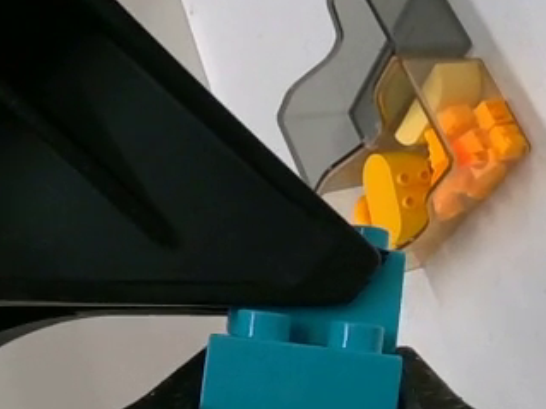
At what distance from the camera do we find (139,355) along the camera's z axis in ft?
2.276

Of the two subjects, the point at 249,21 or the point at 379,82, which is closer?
the point at 379,82

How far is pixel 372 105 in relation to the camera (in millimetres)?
537

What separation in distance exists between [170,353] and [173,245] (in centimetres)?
60.9

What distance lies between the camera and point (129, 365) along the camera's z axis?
68.6cm

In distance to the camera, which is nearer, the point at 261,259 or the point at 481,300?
the point at 261,259

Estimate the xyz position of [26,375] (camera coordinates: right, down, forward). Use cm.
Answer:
(-23.8, 16.6, 65.2)

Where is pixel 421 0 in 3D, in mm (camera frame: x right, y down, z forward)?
(94, -127, 431)

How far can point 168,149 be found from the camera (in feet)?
0.399

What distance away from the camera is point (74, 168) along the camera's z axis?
0.396 feet

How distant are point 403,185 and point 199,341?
1.179 ft

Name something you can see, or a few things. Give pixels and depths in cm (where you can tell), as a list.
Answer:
- amber container [456,125]: 40.3 cm
- teal lego [303,391]: 10.8 cm
- grey container [370,31]

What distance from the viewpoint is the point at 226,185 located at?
0.395 feet

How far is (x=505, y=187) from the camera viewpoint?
0.413 m

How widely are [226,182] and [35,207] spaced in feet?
0.112

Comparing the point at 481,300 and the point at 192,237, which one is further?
the point at 481,300

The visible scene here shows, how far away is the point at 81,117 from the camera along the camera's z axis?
0.402ft

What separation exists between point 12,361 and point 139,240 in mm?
597
